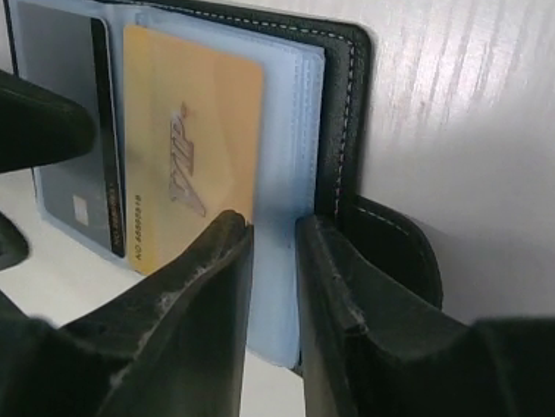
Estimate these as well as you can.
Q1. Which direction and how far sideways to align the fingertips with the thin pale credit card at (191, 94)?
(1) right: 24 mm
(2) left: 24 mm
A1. 2

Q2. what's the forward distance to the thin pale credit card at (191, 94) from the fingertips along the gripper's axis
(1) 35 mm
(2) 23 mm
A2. 1

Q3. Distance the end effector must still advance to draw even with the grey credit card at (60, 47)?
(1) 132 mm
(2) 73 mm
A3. 2

